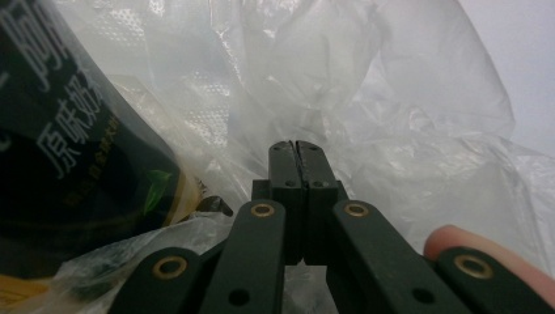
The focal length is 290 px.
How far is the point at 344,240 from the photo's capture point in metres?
0.063

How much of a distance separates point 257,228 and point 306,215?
2.0 centimetres

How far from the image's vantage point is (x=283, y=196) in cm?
7.9

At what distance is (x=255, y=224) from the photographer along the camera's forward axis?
65 millimetres

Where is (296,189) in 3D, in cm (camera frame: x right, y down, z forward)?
(0.5, 0.9, 7.8)

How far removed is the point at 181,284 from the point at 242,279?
11mm

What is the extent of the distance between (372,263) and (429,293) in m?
0.011

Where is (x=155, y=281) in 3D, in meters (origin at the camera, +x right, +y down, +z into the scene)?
(-0.022, 0.023, 0.052)

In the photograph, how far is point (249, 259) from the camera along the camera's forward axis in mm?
56

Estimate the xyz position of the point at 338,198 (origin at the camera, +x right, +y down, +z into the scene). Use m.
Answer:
(0.018, 0.012, 0.085)

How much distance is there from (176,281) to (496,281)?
59 mm

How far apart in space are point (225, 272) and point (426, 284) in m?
0.036

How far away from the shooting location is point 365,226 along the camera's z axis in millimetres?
65

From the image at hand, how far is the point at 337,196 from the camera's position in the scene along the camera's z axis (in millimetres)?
79

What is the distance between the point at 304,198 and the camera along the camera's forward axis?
81 millimetres

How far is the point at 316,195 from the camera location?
0.255 ft

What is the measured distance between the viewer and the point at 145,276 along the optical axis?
0.053 metres
